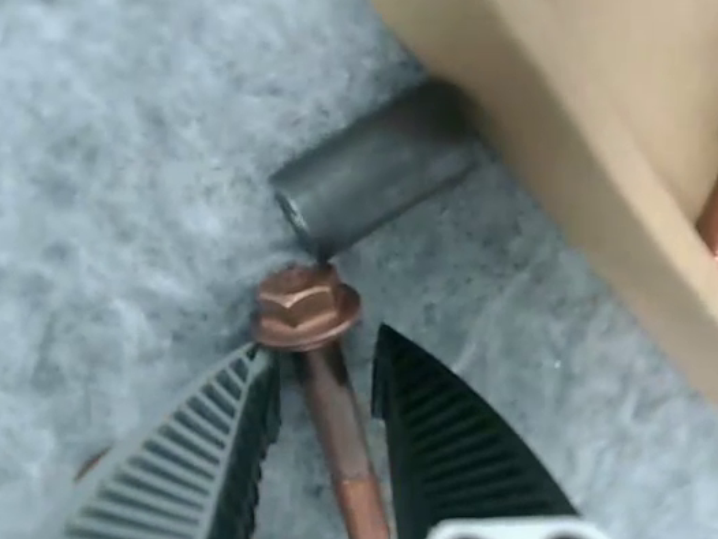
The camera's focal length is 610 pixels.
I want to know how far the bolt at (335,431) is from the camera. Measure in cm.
About 12.3 cm
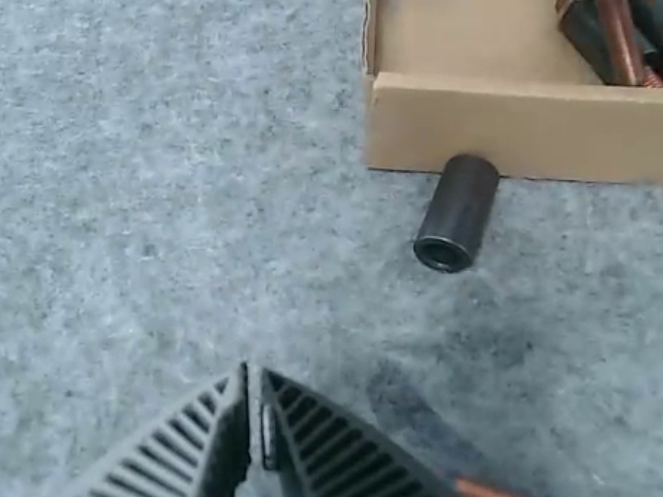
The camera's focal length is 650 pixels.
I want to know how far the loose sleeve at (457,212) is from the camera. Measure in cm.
About 19.1 cm
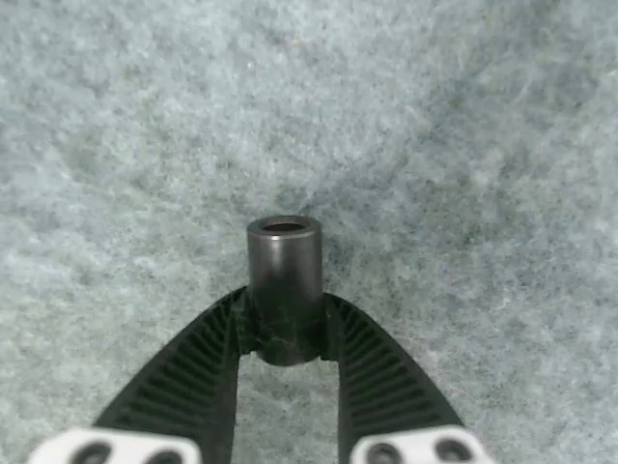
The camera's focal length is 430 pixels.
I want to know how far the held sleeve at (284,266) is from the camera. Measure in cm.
About 10.4 cm
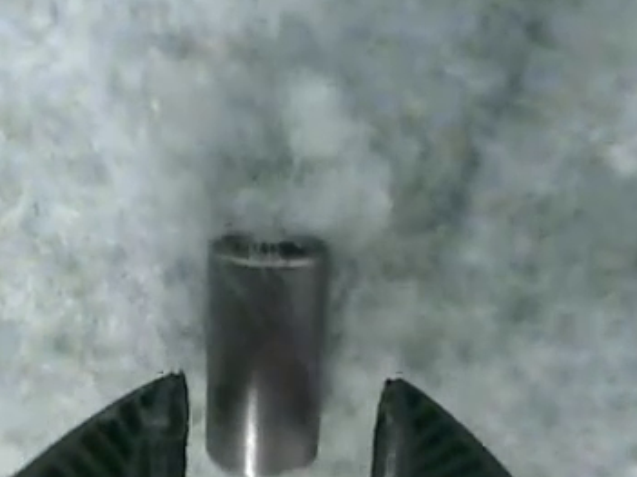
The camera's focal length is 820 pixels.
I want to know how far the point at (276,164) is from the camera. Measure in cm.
About 12.6 cm
